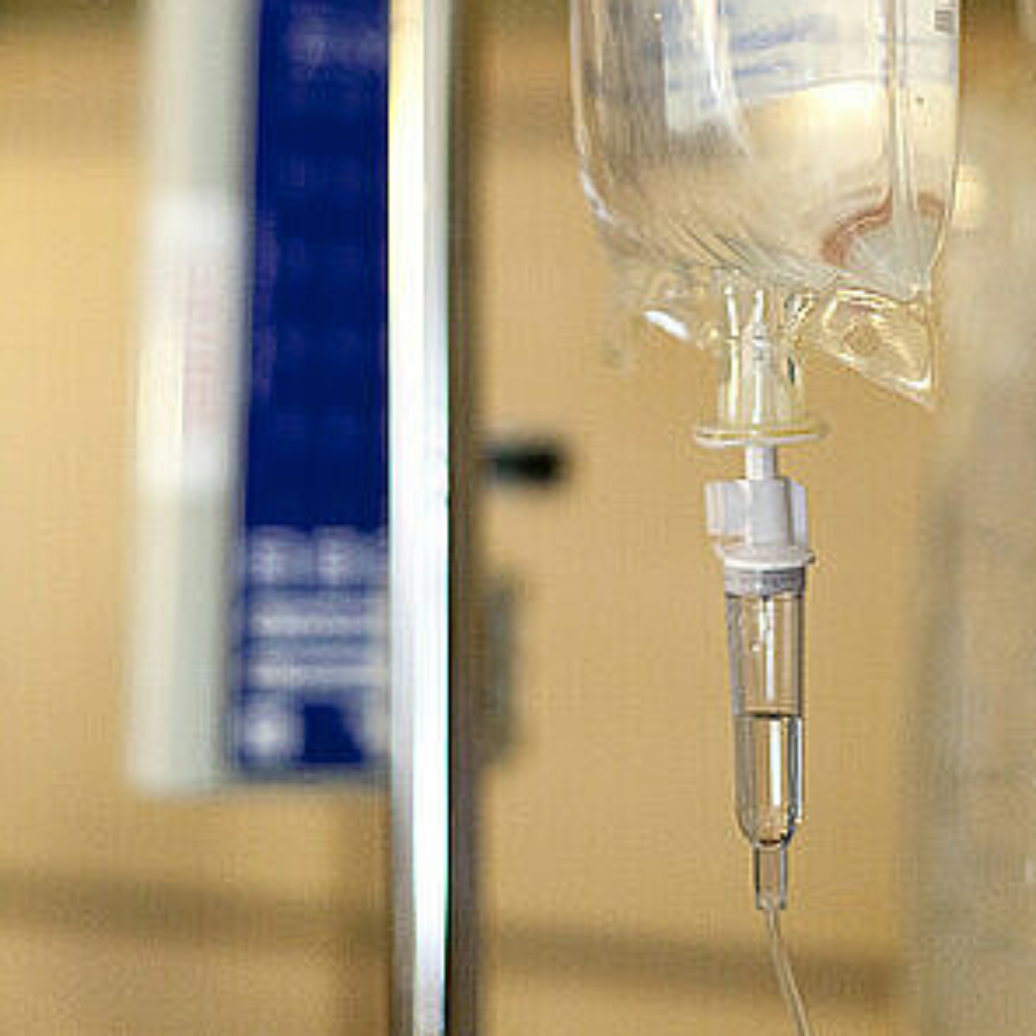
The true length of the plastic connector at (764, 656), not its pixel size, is 97 mm.
